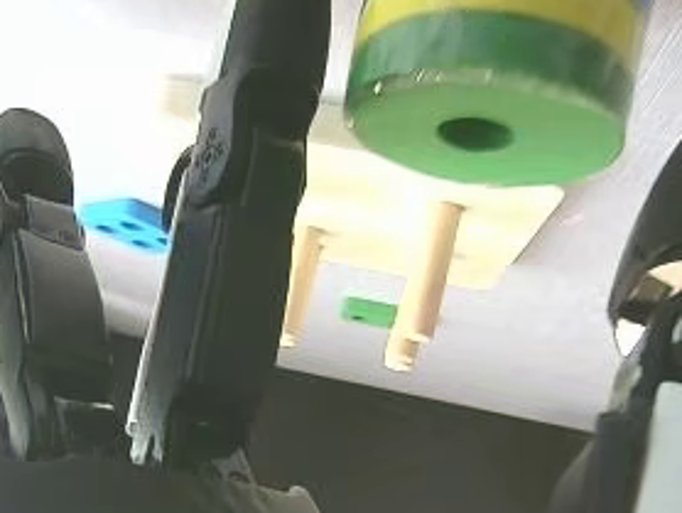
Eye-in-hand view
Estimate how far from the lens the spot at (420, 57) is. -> 12.7 cm.
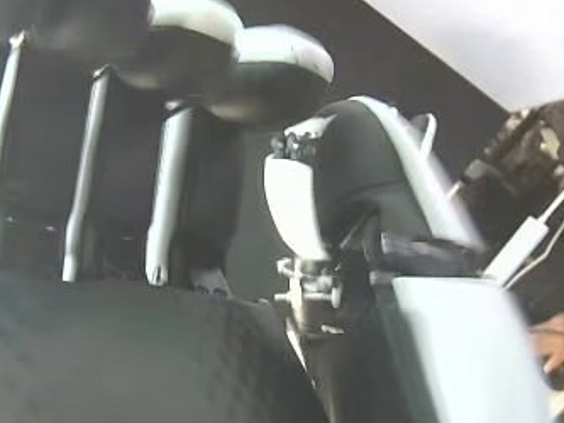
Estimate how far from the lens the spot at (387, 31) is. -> 92.9 cm.
